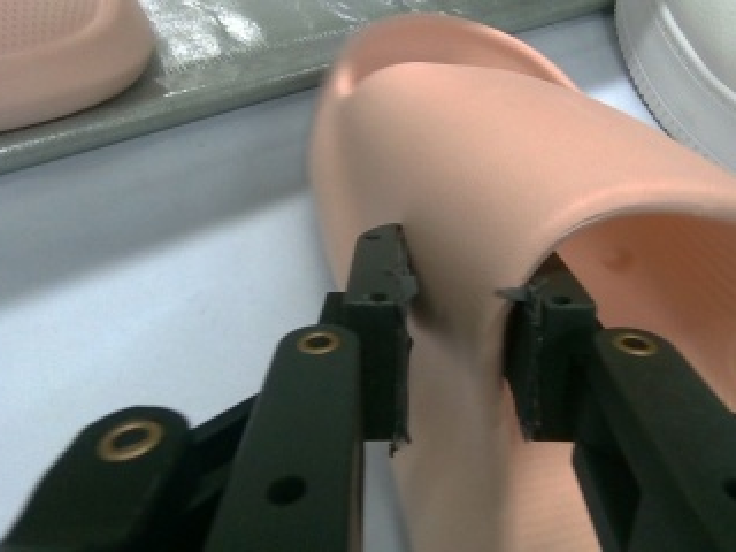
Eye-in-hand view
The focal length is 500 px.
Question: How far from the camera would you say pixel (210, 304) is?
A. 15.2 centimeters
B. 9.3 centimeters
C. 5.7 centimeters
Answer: A. 15.2 centimeters

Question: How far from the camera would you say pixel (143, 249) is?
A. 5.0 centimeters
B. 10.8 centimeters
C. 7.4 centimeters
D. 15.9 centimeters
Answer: D. 15.9 centimeters

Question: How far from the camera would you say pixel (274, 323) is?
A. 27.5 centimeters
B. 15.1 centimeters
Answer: B. 15.1 centimeters

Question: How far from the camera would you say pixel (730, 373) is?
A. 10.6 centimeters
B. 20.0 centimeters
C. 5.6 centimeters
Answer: A. 10.6 centimeters

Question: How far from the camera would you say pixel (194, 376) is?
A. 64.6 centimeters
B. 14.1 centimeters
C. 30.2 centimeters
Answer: B. 14.1 centimeters

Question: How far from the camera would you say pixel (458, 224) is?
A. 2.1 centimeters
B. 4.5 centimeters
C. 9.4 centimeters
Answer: C. 9.4 centimeters

